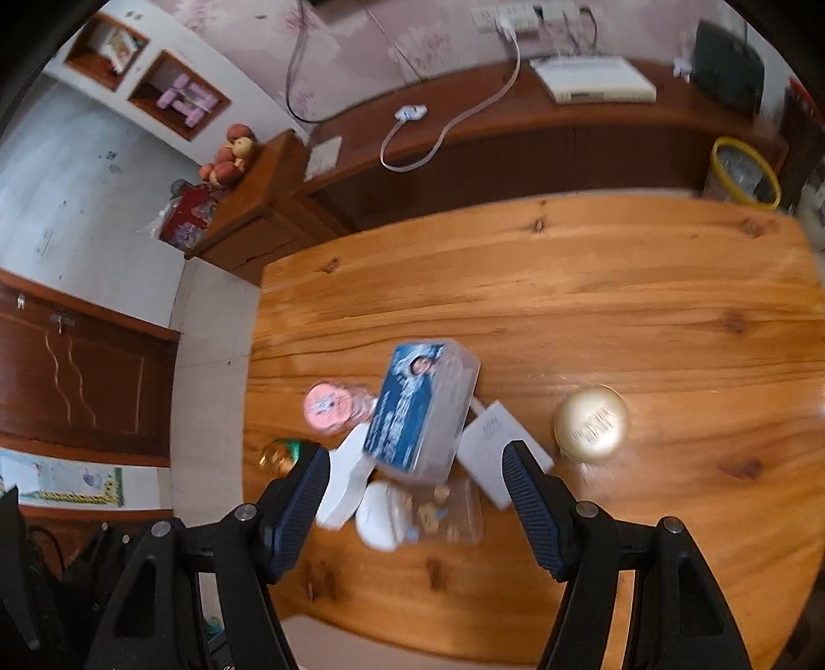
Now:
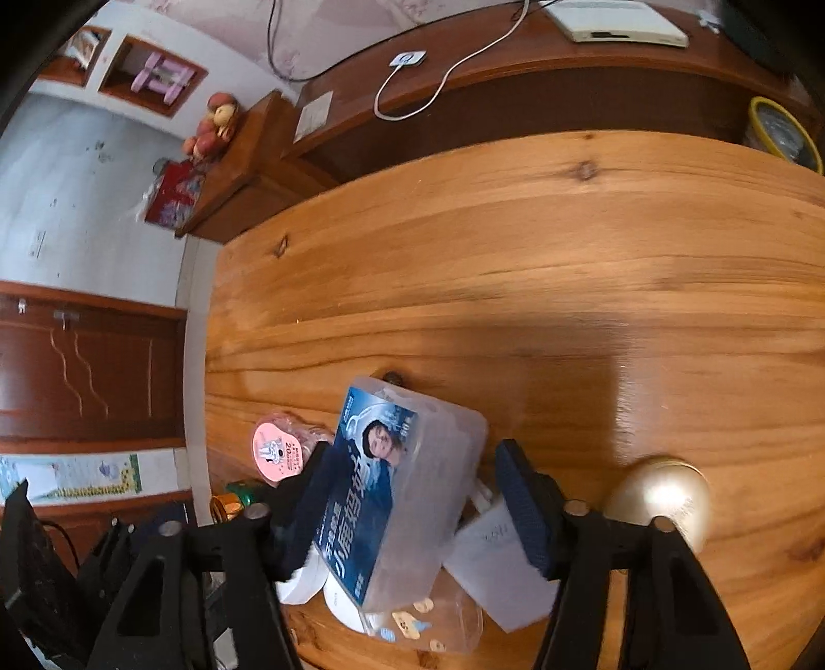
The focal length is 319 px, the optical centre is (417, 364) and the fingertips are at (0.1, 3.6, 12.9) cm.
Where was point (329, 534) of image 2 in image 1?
[379, 437]
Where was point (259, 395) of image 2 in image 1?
[307, 371]
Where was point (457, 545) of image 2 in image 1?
[465, 437]
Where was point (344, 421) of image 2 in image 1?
[393, 365]
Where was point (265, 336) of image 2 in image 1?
[315, 328]
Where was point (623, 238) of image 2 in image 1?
[561, 263]
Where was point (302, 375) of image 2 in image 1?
[348, 353]
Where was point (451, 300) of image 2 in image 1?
[456, 302]
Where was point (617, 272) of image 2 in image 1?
[556, 283]
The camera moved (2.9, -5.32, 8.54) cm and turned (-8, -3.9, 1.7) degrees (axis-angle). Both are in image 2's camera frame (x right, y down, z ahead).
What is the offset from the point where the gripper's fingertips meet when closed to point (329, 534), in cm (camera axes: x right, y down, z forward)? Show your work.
In image 1: (379, 437)
Lens distortion: too large to triangulate
Depth by eye: about 11.7 cm
Right of the camera: about -3.7 cm
Down from the camera: about 7.2 cm
Offset = (right, down, depth) - fingertips = (-3.7, 7.2, 11.7) - (0.1, 3.6, 12.9) = (-3.8, 3.6, -1.2) cm
Between the fingers? no
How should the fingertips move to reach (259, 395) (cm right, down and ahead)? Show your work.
In image 1: (307, 371)
Lens distortion: too large to triangulate
Depth by eye: about 20.9 cm
Right of the camera: about -11.4 cm
Down from the camera: about 2.2 cm
Offset = (right, down, depth) - fingertips = (-11.4, 2.2, 20.9) - (0.1, 3.6, 12.9) = (-11.5, -1.4, 8.0) cm
Between the fingers? no
